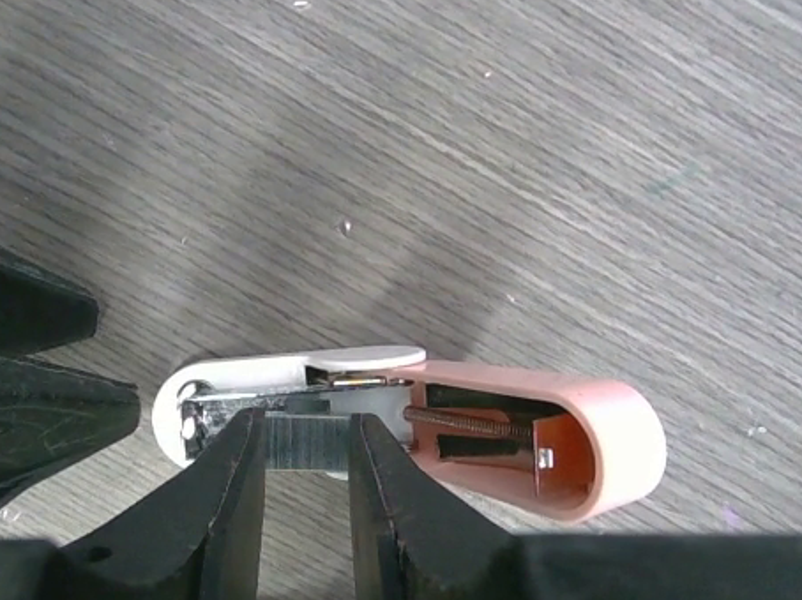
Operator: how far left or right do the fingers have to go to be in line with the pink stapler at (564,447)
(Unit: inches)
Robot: Right 1.6 in
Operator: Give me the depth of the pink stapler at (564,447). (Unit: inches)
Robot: About 4.4 in
